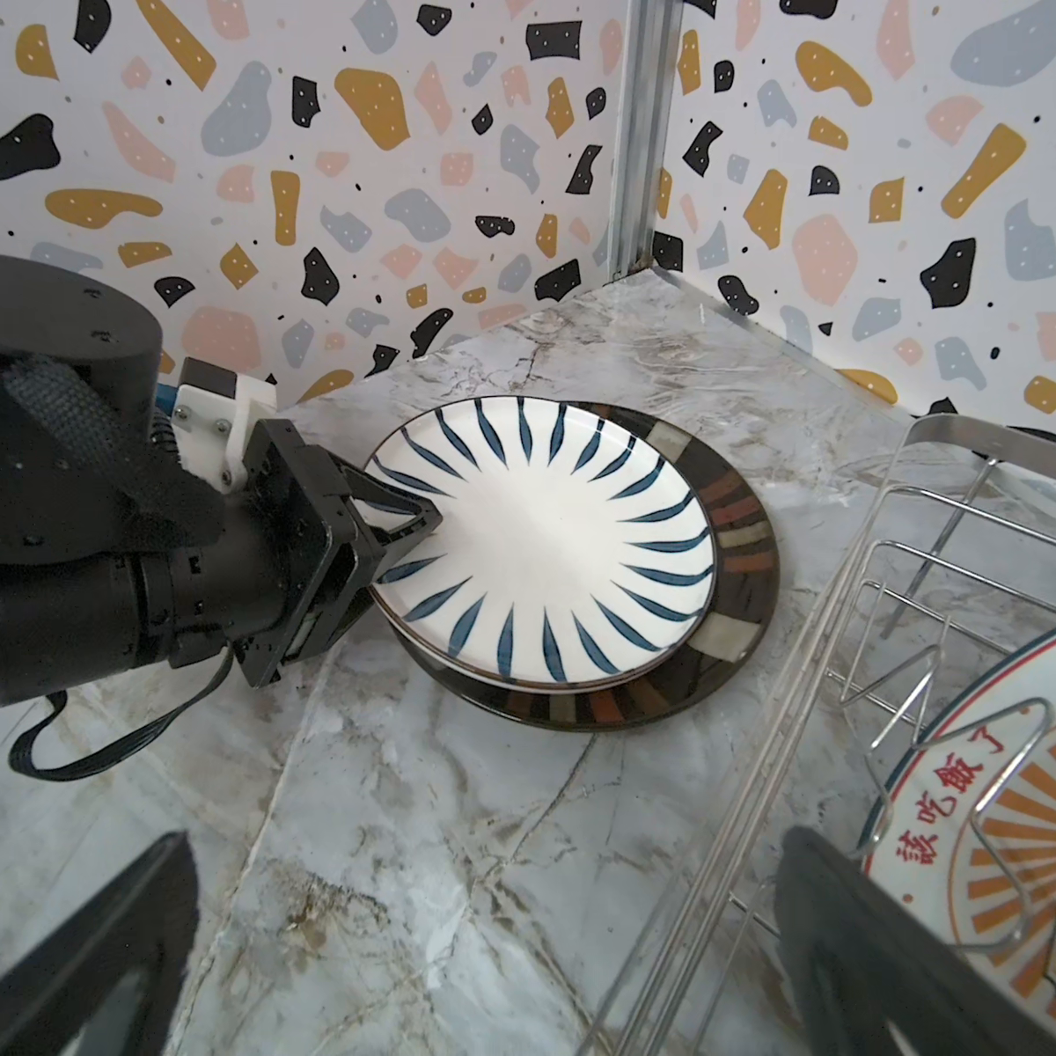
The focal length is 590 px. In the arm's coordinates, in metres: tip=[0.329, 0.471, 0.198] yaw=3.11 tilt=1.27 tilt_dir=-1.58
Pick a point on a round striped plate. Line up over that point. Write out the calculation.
Round striped plate: at (544, 539)
Going straight down, the gripper lands at: (508, 1034)
Offset right in the image: about 0.027 m
Offset up in the image: about 0.197 m
Image right, in the arm's axes = (cos(yaw), sin(yaw)) = (cos(3.11), sin(3.11)) = (-1.000, 0.032)
Image up, in the arm's axes = (-sin(yaw), cos(yaw)) = (-0.032, -1.000)
Move = offset right * image right + offset up * image up = 0.027 * (-1.000, 0.032) + 0.197 * (-0.032, -1.000) = (-0.033, -0.196) m
Target = tip + move = (0.329, 0.471) + (-0.033, -0.196) = (0.296, 0.275) m
Distance to move = sqrt((-0.033)^2 + (-0.196)^2) = 0.199 m
Lined up before the move (within 0.02 m)? 0.199 >= 0.02, so no
